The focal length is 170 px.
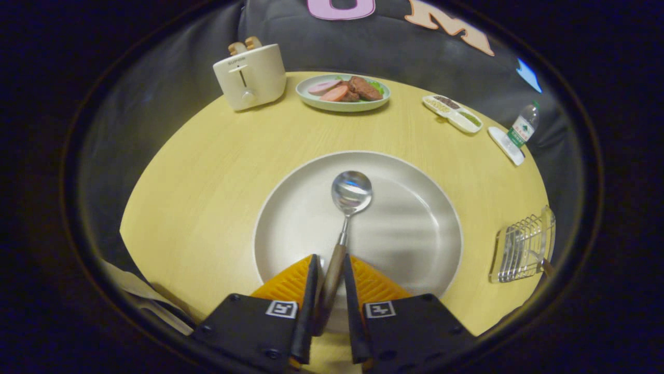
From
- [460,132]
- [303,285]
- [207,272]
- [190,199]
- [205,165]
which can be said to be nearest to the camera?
[303,285]

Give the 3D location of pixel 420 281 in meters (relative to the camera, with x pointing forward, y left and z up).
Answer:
(0.142, -0.092, -0.108)

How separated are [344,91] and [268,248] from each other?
1.111 ft

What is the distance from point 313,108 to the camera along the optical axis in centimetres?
31.2

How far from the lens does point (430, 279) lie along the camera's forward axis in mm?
138

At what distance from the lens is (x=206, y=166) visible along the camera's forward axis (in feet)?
0.793

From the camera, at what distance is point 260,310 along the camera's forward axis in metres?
0.056

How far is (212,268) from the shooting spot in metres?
0.159

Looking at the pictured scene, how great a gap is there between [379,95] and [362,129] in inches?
5.06

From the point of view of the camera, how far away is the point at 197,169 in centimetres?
24.0

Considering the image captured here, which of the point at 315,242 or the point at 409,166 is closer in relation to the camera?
the point at 315,242

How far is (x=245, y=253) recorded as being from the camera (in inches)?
6.80

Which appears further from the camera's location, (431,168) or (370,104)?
(370,104)

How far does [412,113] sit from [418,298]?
0.383 m

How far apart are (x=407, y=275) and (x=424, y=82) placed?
66.6 cm

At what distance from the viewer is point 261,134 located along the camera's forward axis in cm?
27.7

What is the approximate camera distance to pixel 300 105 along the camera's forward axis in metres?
0.321

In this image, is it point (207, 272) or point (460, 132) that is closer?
point (207, 272)

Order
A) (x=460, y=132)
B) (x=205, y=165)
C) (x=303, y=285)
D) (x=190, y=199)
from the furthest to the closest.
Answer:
(x=460, y=132), (x=205, y=165), (x=190, y=199), (x=303, y=285)

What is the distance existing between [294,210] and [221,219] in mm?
111

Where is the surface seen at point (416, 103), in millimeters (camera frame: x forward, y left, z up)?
(336, -207, 263)

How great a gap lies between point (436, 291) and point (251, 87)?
490 mm

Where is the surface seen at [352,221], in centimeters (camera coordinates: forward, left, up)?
(18.5, -1.9, -3.5)
